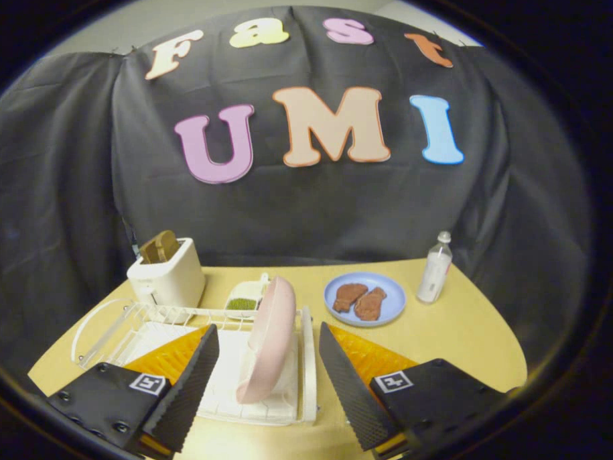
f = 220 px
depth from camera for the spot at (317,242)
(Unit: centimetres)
74.4 cm.
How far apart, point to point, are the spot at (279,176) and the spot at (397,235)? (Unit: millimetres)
447 mm.
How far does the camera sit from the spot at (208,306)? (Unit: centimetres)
46.0 cm.
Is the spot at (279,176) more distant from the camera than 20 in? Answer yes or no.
Yes.
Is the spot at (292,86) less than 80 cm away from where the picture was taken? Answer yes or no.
Yes.
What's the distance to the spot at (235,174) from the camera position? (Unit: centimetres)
66.2 cm.
